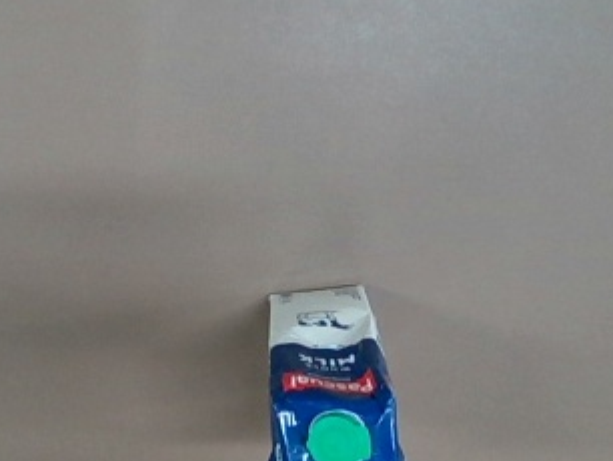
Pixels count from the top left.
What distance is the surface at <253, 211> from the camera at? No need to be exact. Somewhere near 60 centimetres.
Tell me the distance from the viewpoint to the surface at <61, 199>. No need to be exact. Its depth is about 59 centimetres.
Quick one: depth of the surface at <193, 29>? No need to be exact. I'd say 57 centimetres.
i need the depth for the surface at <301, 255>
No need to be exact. Close to 61 centimetres.
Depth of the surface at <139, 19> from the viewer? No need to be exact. It's about 57 centimetres away.
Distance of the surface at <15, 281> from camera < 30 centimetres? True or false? False
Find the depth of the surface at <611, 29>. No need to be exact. The depth is 59 centimetres.
